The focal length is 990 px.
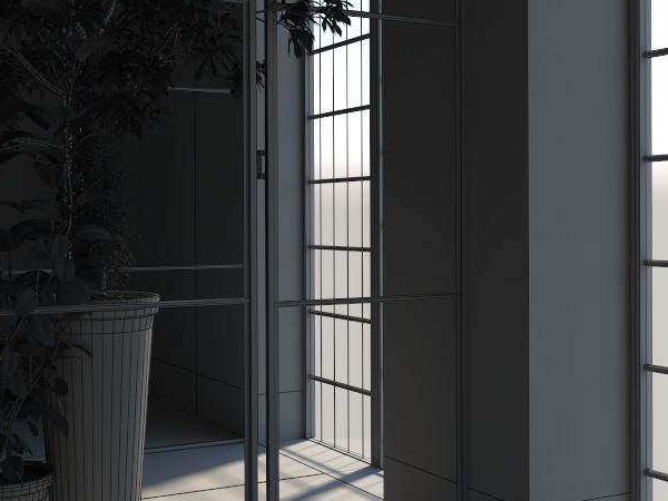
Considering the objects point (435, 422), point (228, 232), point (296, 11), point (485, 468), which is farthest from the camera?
point (228, 232)

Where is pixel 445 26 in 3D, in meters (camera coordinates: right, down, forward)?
(0.46, -0.93, 4.13)

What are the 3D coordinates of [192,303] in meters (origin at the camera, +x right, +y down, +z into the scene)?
(-0.51, 0.19, 3.55)

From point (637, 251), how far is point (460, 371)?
0.87 m

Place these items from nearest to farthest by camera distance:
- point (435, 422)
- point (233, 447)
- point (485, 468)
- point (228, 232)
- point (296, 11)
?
point (296, 11) < point (485, 468) < point (435, 422) < point (233, 447) < point (228, 232)

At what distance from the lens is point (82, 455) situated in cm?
415

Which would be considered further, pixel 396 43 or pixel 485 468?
pixel 396 43

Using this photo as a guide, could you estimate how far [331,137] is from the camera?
6.20 metres

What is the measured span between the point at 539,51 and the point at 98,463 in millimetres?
2474

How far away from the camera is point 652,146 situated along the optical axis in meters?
4.07

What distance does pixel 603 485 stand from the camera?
13.5ft

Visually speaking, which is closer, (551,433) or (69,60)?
(551,433)

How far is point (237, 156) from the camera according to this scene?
6513mm

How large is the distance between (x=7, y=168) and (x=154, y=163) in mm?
1869

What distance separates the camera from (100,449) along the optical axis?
4.16 m

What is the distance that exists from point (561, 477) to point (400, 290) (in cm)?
111

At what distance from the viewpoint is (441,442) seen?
436 cm

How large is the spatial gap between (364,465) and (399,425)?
49.5 inches

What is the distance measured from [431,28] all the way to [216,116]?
2732 mm

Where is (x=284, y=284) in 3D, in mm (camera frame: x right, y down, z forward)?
(-324, 220, 6406)

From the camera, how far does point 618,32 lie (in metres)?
4.09

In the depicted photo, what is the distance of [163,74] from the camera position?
3777mm

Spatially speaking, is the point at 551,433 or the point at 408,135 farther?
the point at 408,135
